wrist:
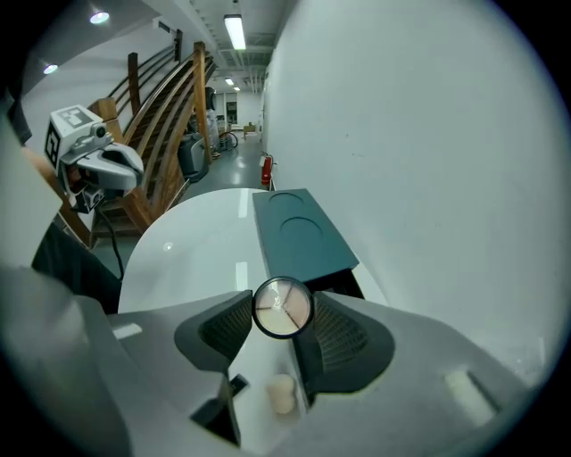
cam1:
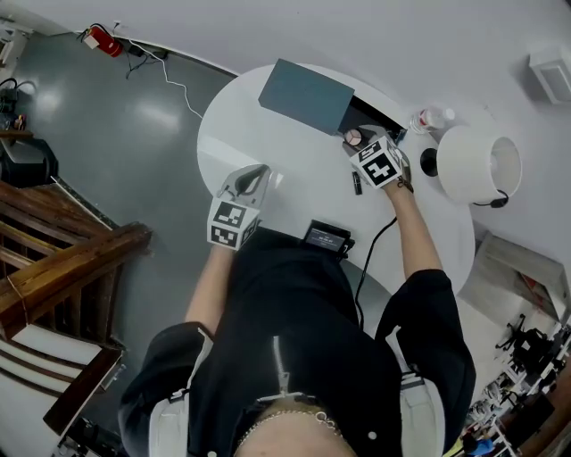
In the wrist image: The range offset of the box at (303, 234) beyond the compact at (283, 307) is 5.8 inches.
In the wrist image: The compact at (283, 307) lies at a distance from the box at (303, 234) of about 6.3 inches.
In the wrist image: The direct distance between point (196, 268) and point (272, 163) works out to 70.3 inches.
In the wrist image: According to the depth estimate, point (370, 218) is 11.0 inches from the camera.
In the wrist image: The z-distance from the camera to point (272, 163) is 69.3 inches.
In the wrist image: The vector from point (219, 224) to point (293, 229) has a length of 8.4 inches.
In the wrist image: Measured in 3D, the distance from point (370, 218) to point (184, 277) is 16.9 inches.
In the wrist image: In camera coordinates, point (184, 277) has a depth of 9.2 inches.
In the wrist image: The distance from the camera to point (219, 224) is 13.6 inches.
